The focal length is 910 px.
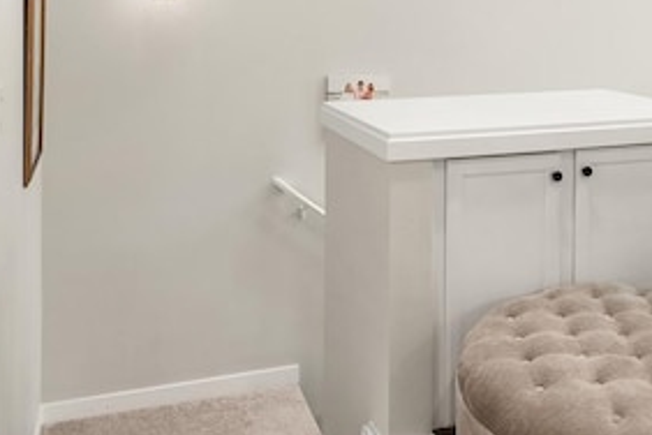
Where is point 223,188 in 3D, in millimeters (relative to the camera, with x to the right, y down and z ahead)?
(-465, -139, 4235)

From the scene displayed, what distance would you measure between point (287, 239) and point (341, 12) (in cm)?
110

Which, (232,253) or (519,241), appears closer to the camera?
(519,241)

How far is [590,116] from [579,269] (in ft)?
1.36

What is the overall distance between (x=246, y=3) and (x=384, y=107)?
1.72 meters

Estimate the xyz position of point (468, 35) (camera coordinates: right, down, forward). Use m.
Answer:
(0.72, -0.92, 4.47)

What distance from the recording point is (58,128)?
13.1 feet

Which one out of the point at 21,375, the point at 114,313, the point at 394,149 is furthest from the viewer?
the point at 114,313

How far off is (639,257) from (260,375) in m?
2.37

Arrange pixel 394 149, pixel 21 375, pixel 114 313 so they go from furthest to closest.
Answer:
pixel 114 313
pixel 21 375
pixel 394 149

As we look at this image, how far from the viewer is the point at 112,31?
3979 millimetres

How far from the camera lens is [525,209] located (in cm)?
234

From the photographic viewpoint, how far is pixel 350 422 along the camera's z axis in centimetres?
266

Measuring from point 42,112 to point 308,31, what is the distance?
50.5 inches

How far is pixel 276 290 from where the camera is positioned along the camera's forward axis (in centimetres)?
439

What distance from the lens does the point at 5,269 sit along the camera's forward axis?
2.61 m

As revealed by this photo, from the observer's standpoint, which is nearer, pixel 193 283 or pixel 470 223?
pixel 470 223

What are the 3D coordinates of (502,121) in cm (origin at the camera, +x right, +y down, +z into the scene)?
(47, -25, 235)

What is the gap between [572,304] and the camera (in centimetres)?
216

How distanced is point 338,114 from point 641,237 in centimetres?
91

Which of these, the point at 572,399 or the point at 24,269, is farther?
the point at 24,269

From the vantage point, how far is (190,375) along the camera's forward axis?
14.3ft

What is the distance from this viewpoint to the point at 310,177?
4.35 metres
